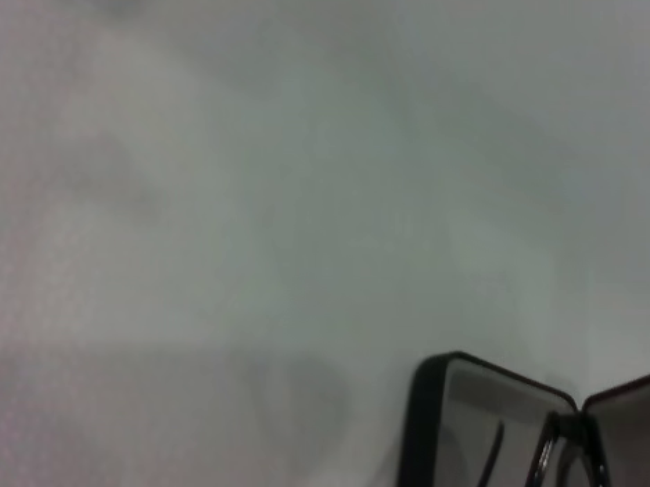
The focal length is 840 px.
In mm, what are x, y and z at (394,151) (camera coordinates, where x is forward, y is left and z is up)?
(293, -24, 32)

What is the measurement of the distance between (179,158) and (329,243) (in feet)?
0.18

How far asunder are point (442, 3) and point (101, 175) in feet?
0.53

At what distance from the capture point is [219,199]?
0.821ft

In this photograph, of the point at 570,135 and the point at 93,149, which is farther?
the point at 570,135

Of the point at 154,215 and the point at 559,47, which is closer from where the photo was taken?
the point at 154,215

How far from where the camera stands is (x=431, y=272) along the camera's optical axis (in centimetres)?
29.1

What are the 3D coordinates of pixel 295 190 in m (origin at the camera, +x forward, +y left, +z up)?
(0.266, 0.009, 0.017)

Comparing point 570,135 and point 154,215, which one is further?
point 570,135

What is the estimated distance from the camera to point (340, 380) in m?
0.26

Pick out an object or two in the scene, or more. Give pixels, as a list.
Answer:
- folded glasses (539, 482)
- open case (417, 469)

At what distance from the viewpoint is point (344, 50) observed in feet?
0.95

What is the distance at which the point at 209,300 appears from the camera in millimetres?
241

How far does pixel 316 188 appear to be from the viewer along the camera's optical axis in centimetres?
27.1

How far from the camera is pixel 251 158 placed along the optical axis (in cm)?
26.0

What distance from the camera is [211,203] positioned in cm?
24.8

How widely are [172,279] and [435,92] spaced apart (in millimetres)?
131

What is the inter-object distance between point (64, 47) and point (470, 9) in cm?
16.7
